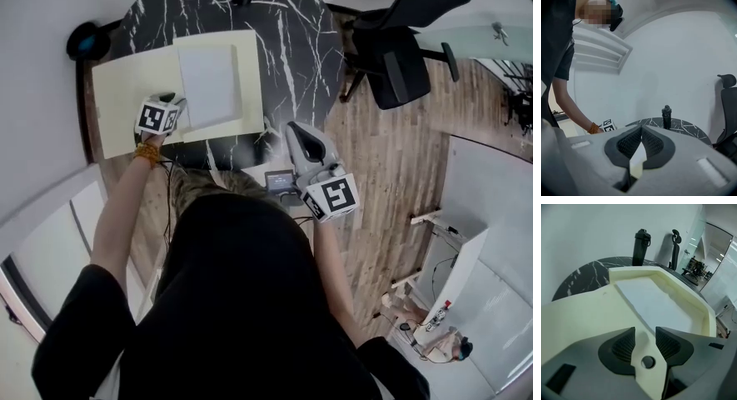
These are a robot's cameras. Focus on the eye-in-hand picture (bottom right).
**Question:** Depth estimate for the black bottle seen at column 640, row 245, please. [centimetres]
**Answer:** Approx. 26.5 centimetres.

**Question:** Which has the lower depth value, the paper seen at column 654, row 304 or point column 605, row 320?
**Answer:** Point column 605, row 320.

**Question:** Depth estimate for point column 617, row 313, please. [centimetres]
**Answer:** Approx. 14.6 centimetres.

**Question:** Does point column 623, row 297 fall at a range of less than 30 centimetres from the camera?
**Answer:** Yes.

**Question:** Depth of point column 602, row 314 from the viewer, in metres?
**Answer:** Approx. 0.138 metres.

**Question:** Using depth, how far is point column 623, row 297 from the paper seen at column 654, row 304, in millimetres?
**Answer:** Approx. 91 millimetres.

